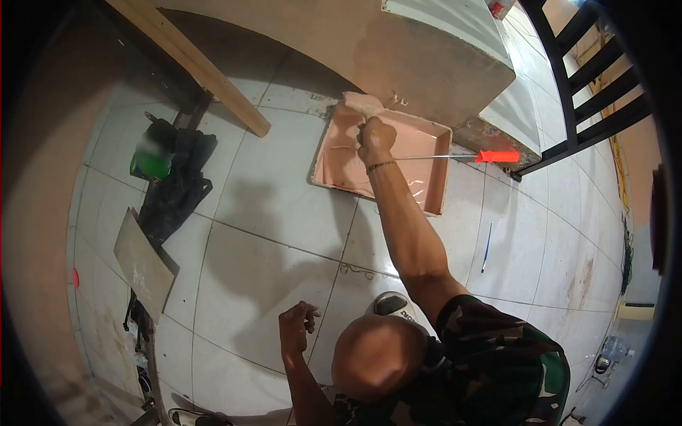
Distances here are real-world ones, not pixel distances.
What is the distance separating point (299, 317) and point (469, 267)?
52.4 centimetres

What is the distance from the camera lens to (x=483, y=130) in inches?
18.71

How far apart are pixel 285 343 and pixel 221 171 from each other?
0.533m

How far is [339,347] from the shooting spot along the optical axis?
0.785 feet

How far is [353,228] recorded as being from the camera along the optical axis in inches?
23.37

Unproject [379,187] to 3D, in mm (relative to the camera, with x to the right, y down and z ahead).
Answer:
(75, -52, 347)

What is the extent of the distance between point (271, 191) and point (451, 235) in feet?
1.788

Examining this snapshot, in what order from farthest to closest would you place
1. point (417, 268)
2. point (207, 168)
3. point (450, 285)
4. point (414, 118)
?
point (207, 168), point (414, 118), point (417, 268), point (450, 285)

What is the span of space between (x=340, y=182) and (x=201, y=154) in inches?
16.72

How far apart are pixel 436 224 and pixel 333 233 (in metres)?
0.302

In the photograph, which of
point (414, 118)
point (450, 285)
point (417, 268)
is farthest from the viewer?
point (414, 118)

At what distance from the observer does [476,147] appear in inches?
23.18

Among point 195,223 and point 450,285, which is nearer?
point 450,285

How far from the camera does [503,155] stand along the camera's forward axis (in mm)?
491

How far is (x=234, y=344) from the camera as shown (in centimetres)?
55.8

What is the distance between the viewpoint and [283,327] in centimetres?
39.7

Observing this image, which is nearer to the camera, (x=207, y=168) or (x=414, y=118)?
(x=414, y=118)

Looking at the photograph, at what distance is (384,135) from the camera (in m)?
0.352

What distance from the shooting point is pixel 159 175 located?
1.887 ft

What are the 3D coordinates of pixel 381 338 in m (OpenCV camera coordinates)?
(0.056, 0.135, 0.218)

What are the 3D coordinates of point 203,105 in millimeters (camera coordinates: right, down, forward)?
(-478, -422, 623)

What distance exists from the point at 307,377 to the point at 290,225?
1.296ft

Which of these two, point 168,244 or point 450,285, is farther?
point 168,244
